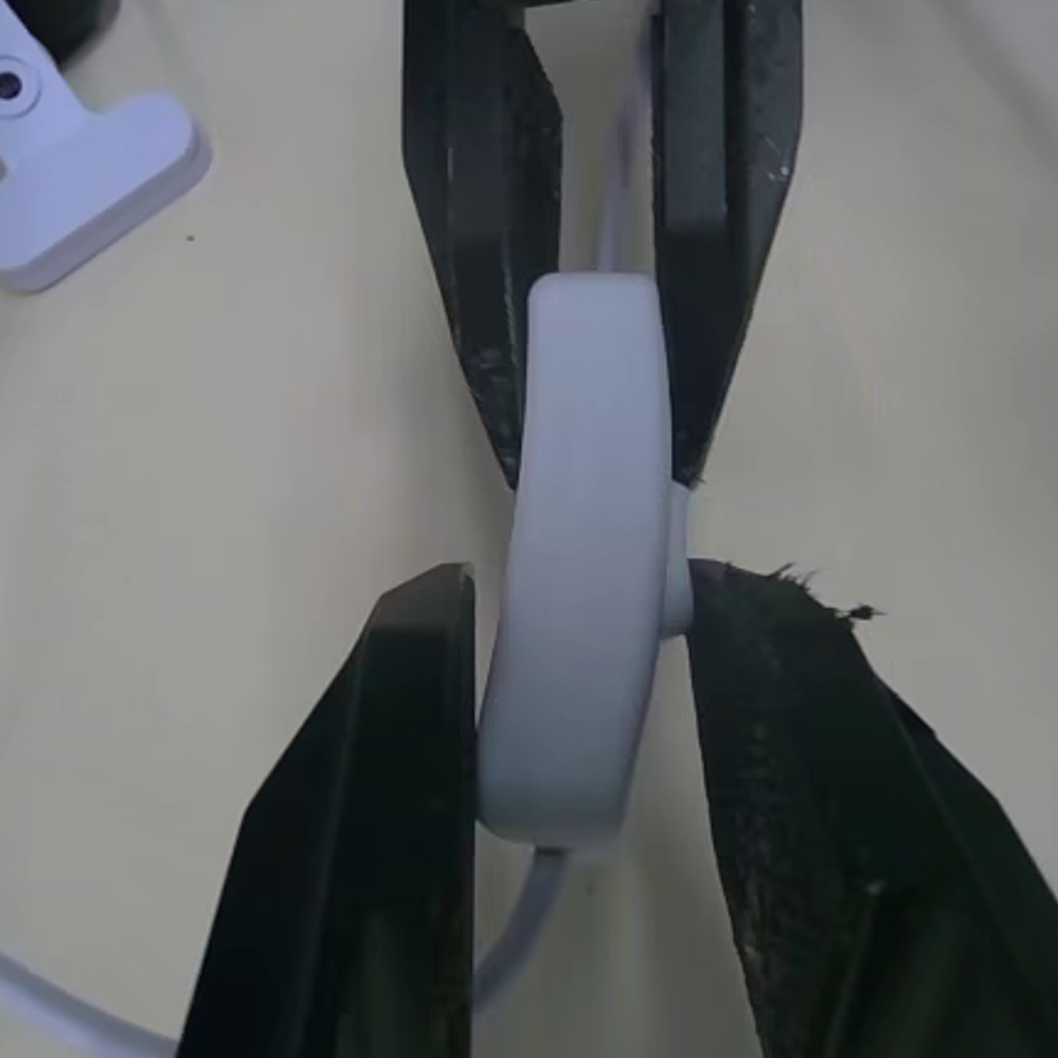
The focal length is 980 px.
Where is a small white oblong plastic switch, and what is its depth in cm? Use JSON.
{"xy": [589, 537], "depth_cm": 8.4}
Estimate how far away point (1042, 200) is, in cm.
21.6
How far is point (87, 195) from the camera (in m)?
0.310
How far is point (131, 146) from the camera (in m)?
0.317
